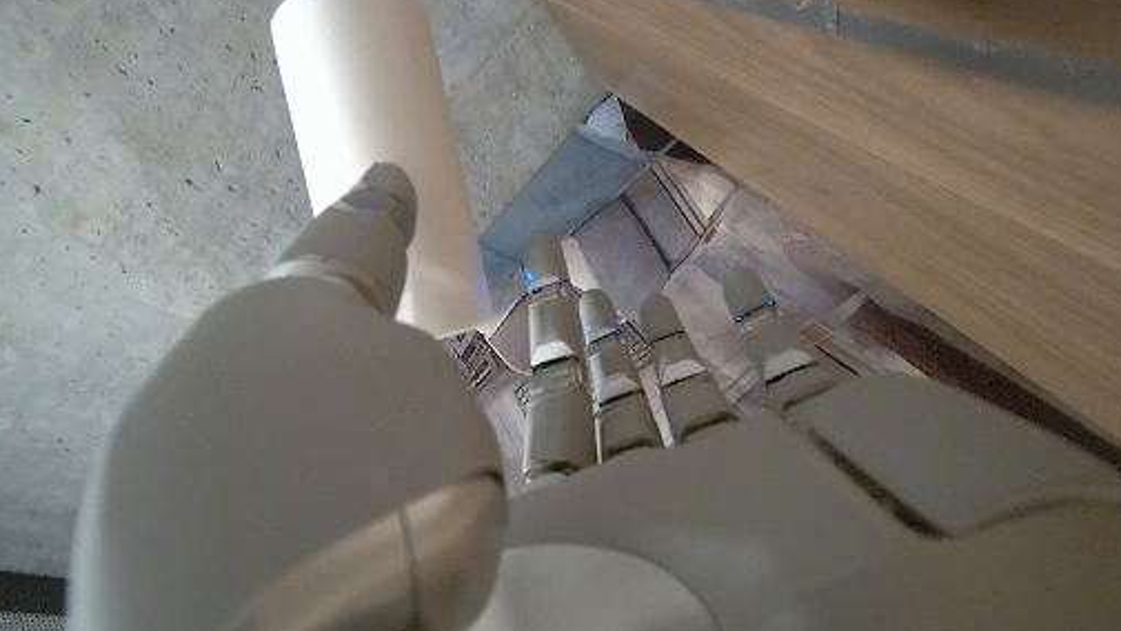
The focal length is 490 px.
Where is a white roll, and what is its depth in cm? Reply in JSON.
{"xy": [354, 41], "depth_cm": 15.4}
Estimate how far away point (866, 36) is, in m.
0.260
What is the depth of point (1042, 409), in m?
0.353
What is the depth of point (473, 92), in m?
0.849
